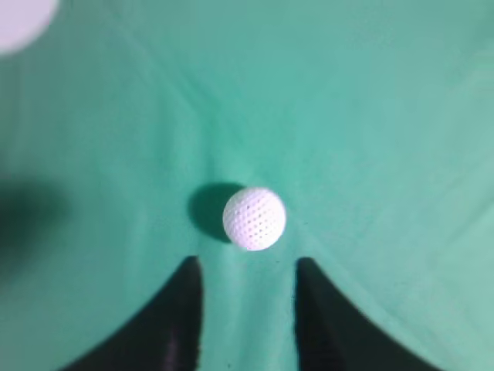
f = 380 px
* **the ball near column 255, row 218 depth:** 25 cm
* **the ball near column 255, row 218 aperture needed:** 4 cm
